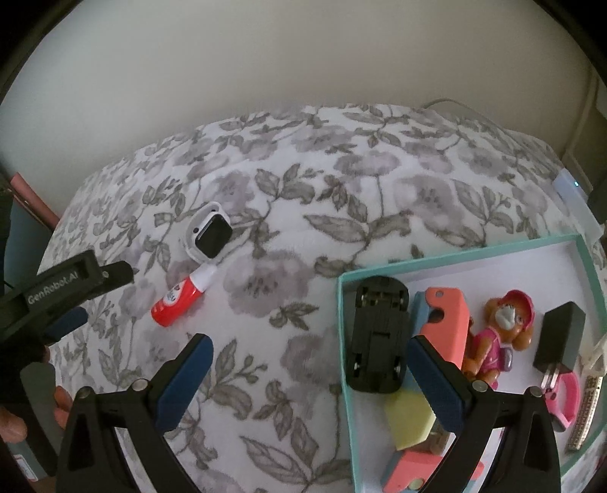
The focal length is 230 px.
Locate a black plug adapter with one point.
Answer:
[560,338]

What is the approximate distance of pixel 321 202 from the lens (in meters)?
0.214

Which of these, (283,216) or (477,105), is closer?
(283,216)

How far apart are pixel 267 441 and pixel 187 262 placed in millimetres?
179

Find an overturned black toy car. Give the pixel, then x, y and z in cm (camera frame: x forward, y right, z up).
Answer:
(379,338), at (12.8, 4.2, -4.1)

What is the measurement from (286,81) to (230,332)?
38.3 centimetres

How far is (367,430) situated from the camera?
12.5 cm

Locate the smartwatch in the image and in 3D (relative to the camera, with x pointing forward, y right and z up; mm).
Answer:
[211,237], at (196, -87, 27)

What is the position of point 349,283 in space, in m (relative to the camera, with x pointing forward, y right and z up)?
(0.150, 0.028, -0.011)

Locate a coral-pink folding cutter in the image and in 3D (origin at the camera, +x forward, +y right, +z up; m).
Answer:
(448, 322), at (0.122, 0.086, -0.034)

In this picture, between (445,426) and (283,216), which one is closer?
(445,426)

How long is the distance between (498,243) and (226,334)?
0.847 ft

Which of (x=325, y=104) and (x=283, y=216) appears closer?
(x=283, y=216)

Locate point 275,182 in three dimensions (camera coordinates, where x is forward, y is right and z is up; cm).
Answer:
(23.7, -3.5, 9.1)

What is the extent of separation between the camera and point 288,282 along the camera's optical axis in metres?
0.185

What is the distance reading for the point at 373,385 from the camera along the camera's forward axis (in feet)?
0.387

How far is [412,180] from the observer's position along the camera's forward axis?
0.208 m

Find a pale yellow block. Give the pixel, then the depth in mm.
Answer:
(408, 421), 106 mm

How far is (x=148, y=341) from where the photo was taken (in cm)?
18.3

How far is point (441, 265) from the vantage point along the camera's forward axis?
149mm

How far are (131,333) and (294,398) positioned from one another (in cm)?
18.5

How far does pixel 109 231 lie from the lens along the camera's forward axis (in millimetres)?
278
